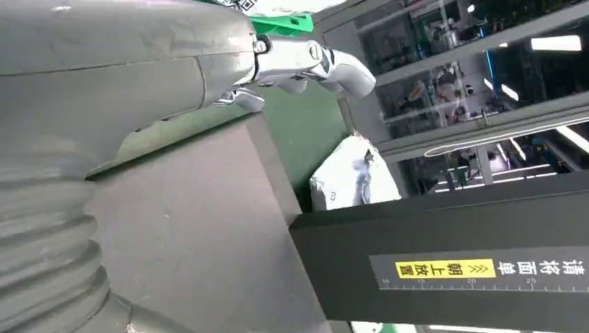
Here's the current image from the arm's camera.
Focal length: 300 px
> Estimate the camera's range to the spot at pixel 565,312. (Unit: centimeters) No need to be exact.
23
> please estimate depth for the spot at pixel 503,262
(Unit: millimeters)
239
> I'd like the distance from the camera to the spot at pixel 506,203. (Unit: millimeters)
223
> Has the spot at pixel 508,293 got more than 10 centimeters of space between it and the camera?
Yes
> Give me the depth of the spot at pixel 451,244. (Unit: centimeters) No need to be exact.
25
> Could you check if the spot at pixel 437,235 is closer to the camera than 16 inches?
Yes
